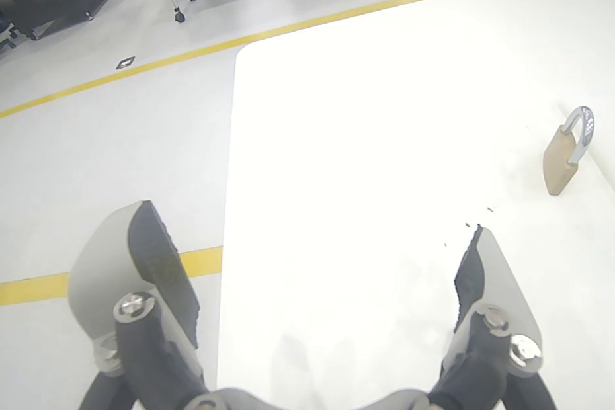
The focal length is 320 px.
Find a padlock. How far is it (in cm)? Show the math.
Location: (562, 156)
Edge pixels: (551, 140), (580, 157)
Size in pixels = √((580 - 551)² + (157 - 140)²) = 34 px
Real size ≈ 2.9 cm
Depth = focal length × real size / size in pixels = 320 × 2.9 / 34 = 27.3 cm
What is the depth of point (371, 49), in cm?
40.2
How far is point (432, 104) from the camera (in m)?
0.33
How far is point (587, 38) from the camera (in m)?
0.34
